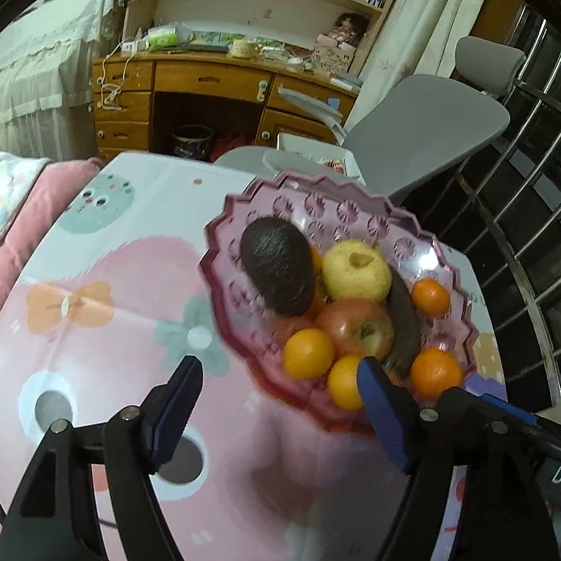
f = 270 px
From the gripper camera's point of view, where exactly is the wooden dresser? Please answer with x, y, z in inches using the axes x right, y down, z forward.
Answer:
(-7.8, -30.9, 32.4)
Estimate the offset from the camera to the tangerine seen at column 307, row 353 in inches, expressed along x right, y down, z forward.
Answer:
(0.8, 1.5, 6.4)
What translation vector, in inches, points from the camera to the red apple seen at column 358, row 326? Axes: x right, y down, z forward.
Answer:
(2.3, 1.0, 7.3)
